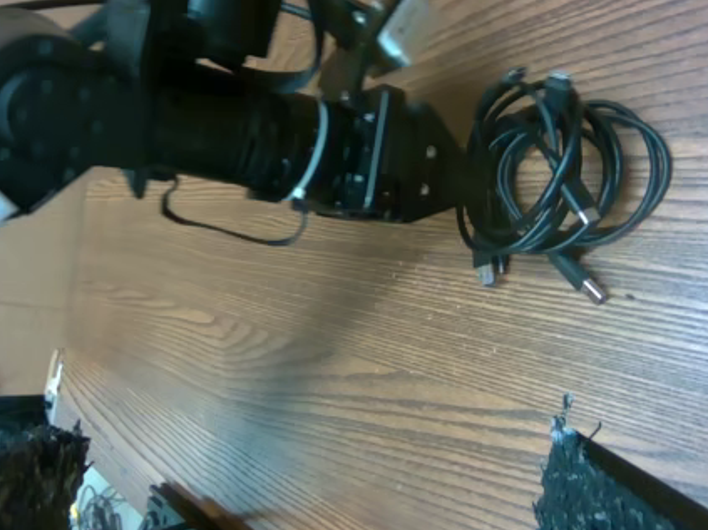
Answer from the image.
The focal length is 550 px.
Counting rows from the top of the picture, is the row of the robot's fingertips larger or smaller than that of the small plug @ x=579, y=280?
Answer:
larger
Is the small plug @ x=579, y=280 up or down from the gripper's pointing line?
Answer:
down
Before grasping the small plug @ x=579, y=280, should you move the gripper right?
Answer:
yes
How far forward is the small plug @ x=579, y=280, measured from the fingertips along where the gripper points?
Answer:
about 8.1 inches
